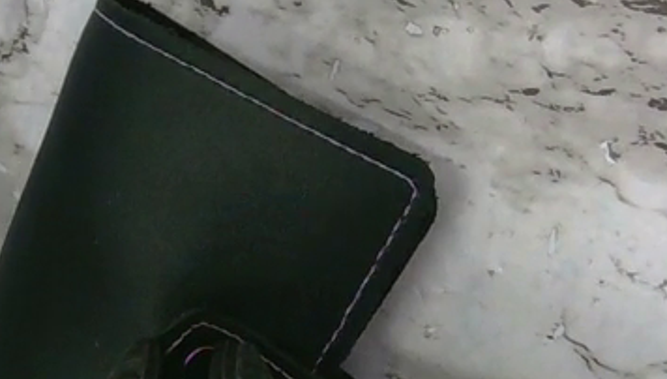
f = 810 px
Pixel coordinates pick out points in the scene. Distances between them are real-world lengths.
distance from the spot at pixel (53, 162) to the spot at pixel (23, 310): 1.3 inches
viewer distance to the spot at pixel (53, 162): 6.2 inches
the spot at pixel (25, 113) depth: 7.1 inches
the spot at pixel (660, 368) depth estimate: 5.5 inches
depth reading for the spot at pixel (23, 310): 6.4 inches
